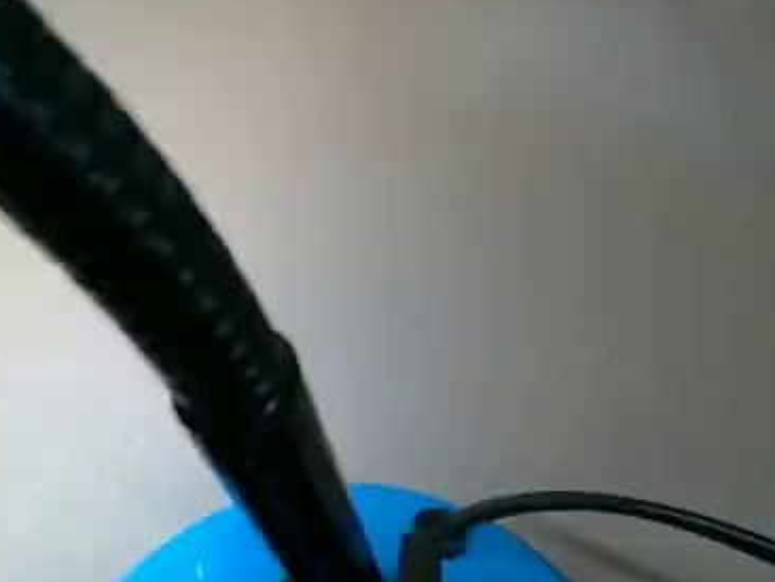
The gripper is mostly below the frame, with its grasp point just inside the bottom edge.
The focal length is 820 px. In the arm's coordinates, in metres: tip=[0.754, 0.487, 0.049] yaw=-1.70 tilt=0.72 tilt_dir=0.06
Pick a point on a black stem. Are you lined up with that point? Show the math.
Black stem: at (117, 172)
Where the gripper would land if it went straight down: (372, 570)
Gap right in the image ≈ 0.010 m (measured parallel to the ground, though from here the point appears left of the landing spot)
Gap up in the image ≈ -0.005 m (measured parallel to the ground, though from here the point appears above the landing spot)
Image right, in the arm's axes = (cos(yaw), sin(yaw)) = (cos(-1.70), sin(-1.70)) = (-0.129, -0.992)
Image up, in the arm's axes = (-sin(yaw), cos(yaw)) = (0.992, -0.129)
Move = gap right · image right + gap up · image up = 0.010 · (-0.129, -0.992) + (-0.005) · (0.992, -0.129) = (-0.006, -0.009) m
Target = tip + move = (0.754, 0.487) + (-0.006, -0.009) = (0.748, 0.478) m
Length of the move = √((-0.006)² + (-0.009)²) = 0.011 m
Lined up (within 0.02 m)? 0.011 < 0.02, so yes
